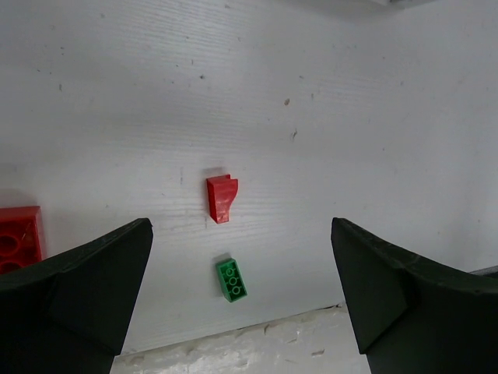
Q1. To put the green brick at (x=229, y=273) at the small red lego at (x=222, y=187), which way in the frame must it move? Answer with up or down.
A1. up

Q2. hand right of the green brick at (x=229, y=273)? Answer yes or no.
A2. Yes

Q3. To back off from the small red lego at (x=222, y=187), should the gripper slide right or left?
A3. right

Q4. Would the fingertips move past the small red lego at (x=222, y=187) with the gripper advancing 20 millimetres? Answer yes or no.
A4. No

